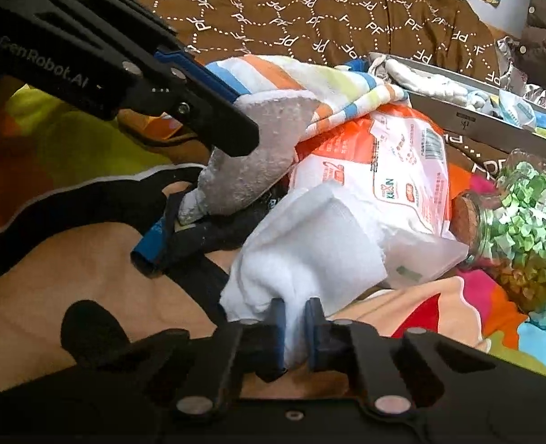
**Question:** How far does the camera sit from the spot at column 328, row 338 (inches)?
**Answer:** approximately 3.9 inches

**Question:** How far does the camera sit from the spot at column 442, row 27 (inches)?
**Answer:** approximately 24.3 inches

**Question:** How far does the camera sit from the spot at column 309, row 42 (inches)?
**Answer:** approximately 22.0 inches

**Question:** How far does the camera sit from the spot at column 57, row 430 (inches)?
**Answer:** approximately 1.6 inches

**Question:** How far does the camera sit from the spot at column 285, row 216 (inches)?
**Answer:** approximately 5.7 inches

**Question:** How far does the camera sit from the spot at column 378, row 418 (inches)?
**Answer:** approximately 2.0 inches

